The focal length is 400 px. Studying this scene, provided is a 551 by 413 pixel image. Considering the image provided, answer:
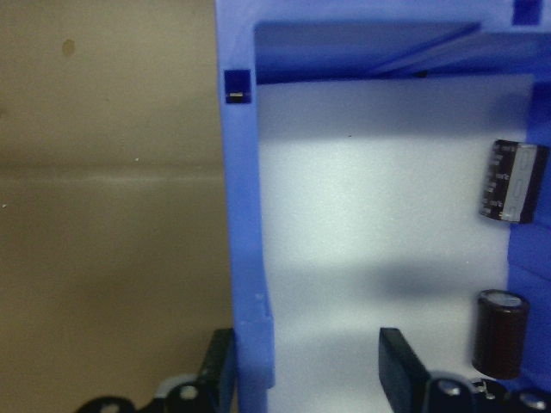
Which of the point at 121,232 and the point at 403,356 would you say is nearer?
the point at 403,356

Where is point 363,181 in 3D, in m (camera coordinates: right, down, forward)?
(0.053, -0.015, 0.249)

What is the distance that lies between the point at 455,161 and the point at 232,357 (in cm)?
18.5

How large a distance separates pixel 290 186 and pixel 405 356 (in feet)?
0.45

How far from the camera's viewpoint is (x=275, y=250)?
25.5cm

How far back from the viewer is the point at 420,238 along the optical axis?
262 millimetres

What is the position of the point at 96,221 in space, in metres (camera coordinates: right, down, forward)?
(-0.121, 0.010, 0.265)

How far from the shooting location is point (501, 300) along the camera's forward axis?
0.25m

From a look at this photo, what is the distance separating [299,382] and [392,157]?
16.5cm

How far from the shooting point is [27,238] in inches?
10.37

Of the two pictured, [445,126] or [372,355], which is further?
[372,355]

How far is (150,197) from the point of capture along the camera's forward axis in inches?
10.43

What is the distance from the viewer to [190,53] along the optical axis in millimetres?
250

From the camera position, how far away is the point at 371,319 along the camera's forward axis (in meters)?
0.27

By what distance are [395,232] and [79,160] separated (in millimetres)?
210

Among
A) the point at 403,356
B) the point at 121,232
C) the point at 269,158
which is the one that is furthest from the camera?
the point at 121,232

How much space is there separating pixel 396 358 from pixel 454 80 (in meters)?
0.18

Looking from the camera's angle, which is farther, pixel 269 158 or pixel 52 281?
pixel 52 281

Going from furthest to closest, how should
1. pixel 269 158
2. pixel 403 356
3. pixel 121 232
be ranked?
pixel 121 232, pixel 269 158, pixel 403 356

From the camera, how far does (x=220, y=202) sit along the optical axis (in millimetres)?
270

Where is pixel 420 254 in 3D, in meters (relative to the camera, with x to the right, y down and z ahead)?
(0.094, 0.032, 0.265)

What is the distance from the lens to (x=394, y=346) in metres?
0.14

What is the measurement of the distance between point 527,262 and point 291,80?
186 mm
